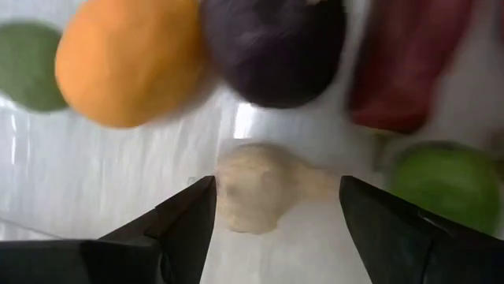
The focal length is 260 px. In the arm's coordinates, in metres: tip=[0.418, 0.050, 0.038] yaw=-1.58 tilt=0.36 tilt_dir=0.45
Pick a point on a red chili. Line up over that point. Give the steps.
Red chili: at (417, 28)
Going straight down, the gripper lands at: (281, 179)
Error right in the picture ≈ 0.055 m
Error up in the picture ≈ 0.066 m
Picture right, in the arm's axes = (cos(yaw), sin(yaw)) = (cos(-1.58), sin(-1.58)) = (-0.009, -1.000)
Picture up, in the arm's axes = (-sin(yaw), cos(yaw)) = (1.000, -0.009)
Move = error right * picture right + error up * picture up = 0.055 * (-0.009, -1.000) + 0.066 * (1.000, -0.009) = (0.066, -0.056) m
New position = tip + move = (0.418, 0.050) + (0.066, -0.056) = (0.484, -0.006) m
Distance to move = sqrt(0.066^2 + (-0.056)^2) = 0.087 m
Lined up before moving (within 0.02 m)? 0.087 >= 0.02, so no
